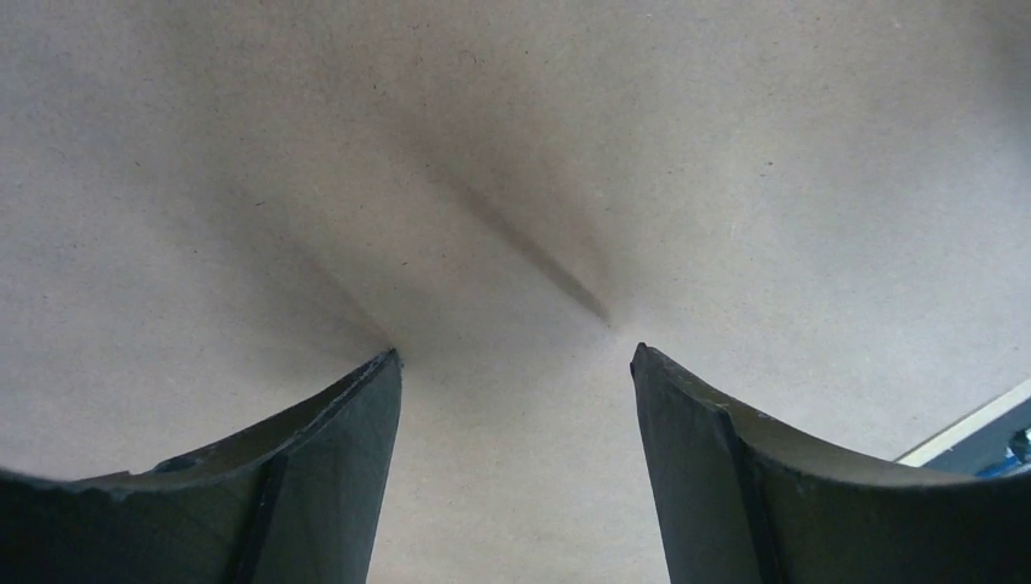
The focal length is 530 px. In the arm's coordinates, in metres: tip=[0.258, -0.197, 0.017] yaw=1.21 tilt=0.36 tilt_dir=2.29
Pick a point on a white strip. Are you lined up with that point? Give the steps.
White strip: at (986, 414)
Spot straight below the gripper: (510, 334)
Error right in the picture ≈ 0.217 m
Error up in the picture ≈ -0.076 m
Picture right, in the arm's axes = (cos(yaw), sin(yaw)) = (cos(1.21), sin(1.21)) = (0.353, 0.936)
Picture up, in the arm's axes = (-sin(yaw), cos(yaw)) = (-0.936, 0.353)
Move = error right × picture right + error up × picture up = 0.217 × (0.353, 0.936) + (-0.076) × (-0.936, 0.353) = (0.148, 0.176) m
New position = tip + move = (0.258, -0.197) + (0.148, 0.176) = (0.406, -0.021) m
Length of the move = √(0.148² + 0.176²) = 0.230 m
Lined up (within 0.02 m)? 0.230 ≥ 0.02, so no
